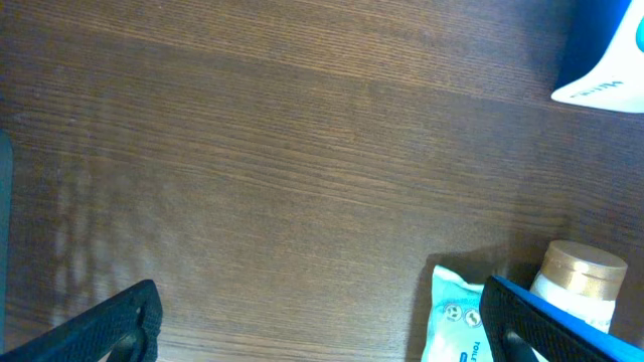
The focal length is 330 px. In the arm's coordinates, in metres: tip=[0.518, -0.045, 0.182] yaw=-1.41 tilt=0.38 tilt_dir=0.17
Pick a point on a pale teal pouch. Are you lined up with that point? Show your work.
Pale teal pouch: at (457, 340)
Where the gripper would land: (323, 203)
Offset right in the image ≈ 0.112 m
Offset up in the image ≈ -0.109 m
Image right, in the arm's axes = (cos(yaw), sin(yaw)) = (cos(-1.41), sin(-1.41)) = (0.160, -0.987)
Image up, in the arm's axes = (-sin(yaw), cos(yaw)) = (0.987, 0.160)
Move = offset right × image right + offset up × image up = 0.112 × (0.160, -0.987) + (-0.109) × (0.987, 0.160) = (-0.090, -0.128) m
Goal = tip + move = (0.518, -0.045) + (-0.090, -0.128) = (0.428, -0.173) m
Length of the move = √((-0.090)² + (-0.128)²) = 0.156 m
Lined up (within 0.02 m)? 0.156 ≥ 0.02, so no
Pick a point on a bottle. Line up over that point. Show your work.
Bottle: at (582, 273)
Where the gripper would land: (323, 203)
Offset right in the image ≈ 0.193 m
Offset up in the image ≈ -0.045 m
Image right, in the arm's axes = (cos(yaw), sin(yaw)) = (cos(-1.41), sin(-1.41)) = (0.160, -0.987)
Image up, in the arm's axes = (-sin(yaw), cos(yaw)) = (0.987, 0.160)
Move = offset right × image right + offset up × image up = 0.193 × (0.160, -0.987) + (-0.045) × (0.987, 0.160) = (-0.014, -0.198) m
Goal = tip + move = (0.518, -0.045) + (-0.014, -0.198) = (0.504, -0.243) m
Length of the move = √((-0.014)² + (-0.198)²) = 0.198 m
Already lined up (within 0.02 m)? 0.198 ≥ 0.02, so no
